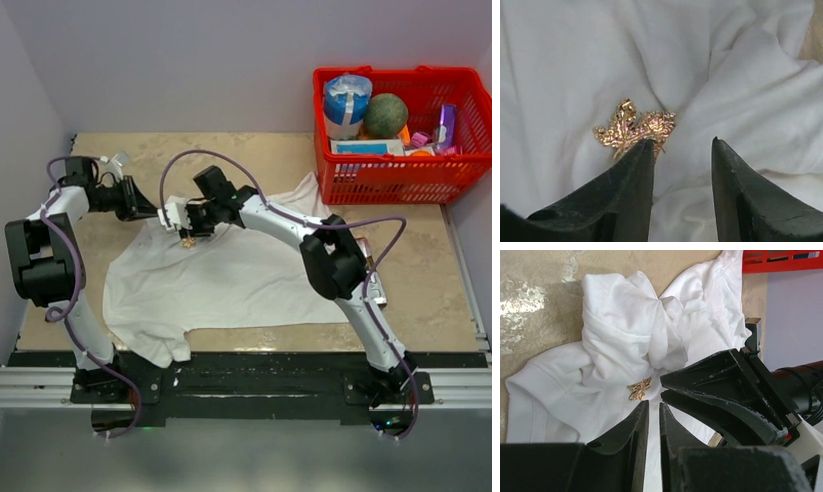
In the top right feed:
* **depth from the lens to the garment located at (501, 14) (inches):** 6
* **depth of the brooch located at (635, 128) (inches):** 7
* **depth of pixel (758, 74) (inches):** 7
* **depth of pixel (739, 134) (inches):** 7
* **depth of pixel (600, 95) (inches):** 7
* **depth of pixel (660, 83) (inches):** 7
